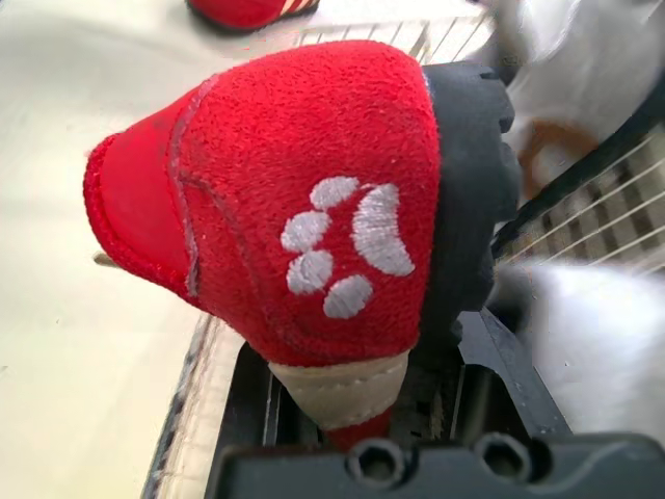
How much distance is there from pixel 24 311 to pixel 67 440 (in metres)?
0.071

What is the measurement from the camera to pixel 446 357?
0.070m

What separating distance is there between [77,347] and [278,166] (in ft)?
0.702

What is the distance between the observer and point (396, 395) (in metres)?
0.064

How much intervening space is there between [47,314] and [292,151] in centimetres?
22.4

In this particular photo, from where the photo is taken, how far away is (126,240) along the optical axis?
0.062 m

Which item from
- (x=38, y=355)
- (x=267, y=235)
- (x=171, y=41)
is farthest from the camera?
(x=171, y=41)

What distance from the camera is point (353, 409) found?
0.200ft

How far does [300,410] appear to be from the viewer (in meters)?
0.064

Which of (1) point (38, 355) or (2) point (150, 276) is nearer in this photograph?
(2) point (150, 276)

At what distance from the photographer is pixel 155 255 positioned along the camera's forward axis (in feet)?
0.198

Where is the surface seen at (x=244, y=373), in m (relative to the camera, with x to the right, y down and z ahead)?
(-0.015, 0.021, 0.068)

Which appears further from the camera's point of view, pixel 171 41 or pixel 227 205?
pixel 171 41

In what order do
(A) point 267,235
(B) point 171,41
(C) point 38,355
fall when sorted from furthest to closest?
1. (B) point 171,41
2. (C) point 38,355
3. (A) point 267,235

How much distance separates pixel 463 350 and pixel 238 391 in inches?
1.50

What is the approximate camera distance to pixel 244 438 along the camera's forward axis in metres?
0.059

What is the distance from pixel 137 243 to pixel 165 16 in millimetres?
369

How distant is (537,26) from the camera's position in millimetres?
120

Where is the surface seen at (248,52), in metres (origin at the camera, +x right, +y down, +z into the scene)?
(-0.077, -0.178, 0.364)

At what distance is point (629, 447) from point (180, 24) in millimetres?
410

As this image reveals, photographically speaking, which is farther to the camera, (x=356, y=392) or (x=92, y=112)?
(x=92, y=112)

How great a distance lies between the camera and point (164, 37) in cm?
33.6

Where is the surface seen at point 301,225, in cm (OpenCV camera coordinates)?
(-0.4, -0.3, 5.2)
